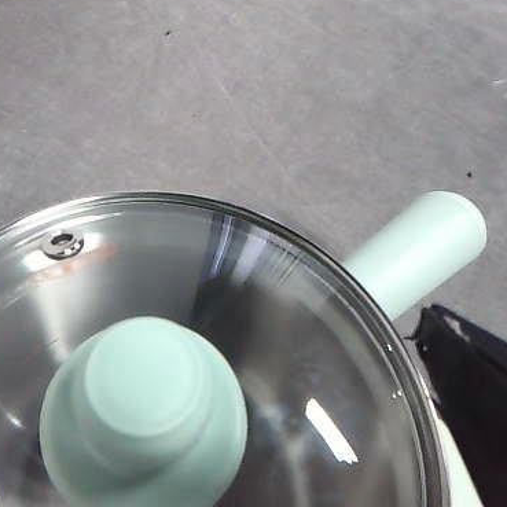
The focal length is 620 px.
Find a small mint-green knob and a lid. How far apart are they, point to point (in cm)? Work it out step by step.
Small mint-green knob: at (144, 417), depth ≈ 13.1 cm
Lid: at (340, 425), depth ≈ 18.7 cm
Gap in the image plane ≈ 5.9 cm
Depth gap = 18.7 - 13.1 = 5.6 cm
Distance = √(gap in the image plane² + depth gap²) = √(5.9² + 5.6²) = 8.1 cm
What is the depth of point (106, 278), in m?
0.20
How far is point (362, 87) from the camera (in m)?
0.46
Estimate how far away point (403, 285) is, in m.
0.23
